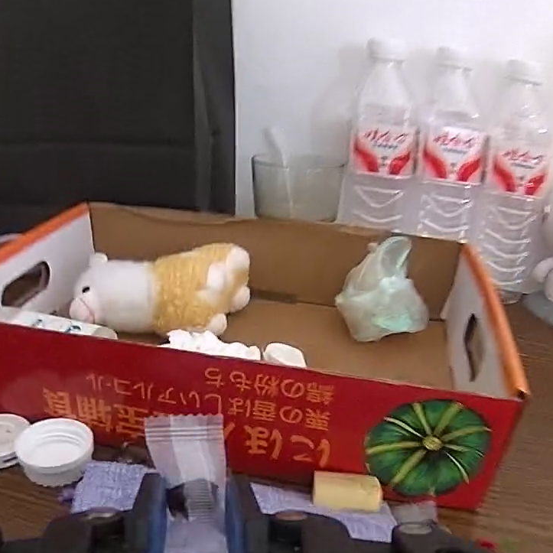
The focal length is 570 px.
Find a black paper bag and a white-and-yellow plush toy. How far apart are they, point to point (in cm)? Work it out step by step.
Black paper bag: pixel (98, 60), depth ≈ 43.2 cm
White-and-yellow plush toy: pixel (191, 291), depth ≈ 37.4 cm
Gap across the image ≈ 22.2 cm
Depth gap = 43.2 - 37.4 = 5.8 cm
Straight-line distance = √(gap across the image² + depth gap²) = √(22.2² + 5.8²) = 22.9 cm
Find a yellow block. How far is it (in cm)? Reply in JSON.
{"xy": [336, 491], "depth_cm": 24.2}
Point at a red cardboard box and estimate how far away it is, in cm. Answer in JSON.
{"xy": [424, 408], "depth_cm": 23.1}
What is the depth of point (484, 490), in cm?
24.3
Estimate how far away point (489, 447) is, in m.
0.23
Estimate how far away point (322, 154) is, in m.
0.52
